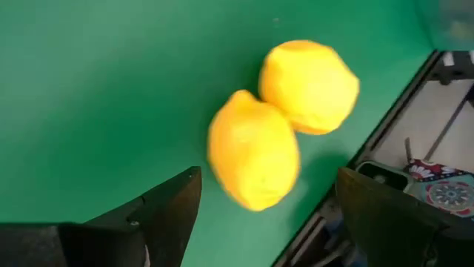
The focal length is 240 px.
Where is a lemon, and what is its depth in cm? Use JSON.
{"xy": [308, 85], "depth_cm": 13.3}
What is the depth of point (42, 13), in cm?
12.6
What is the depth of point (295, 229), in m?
0.22
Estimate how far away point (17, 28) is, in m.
0.12
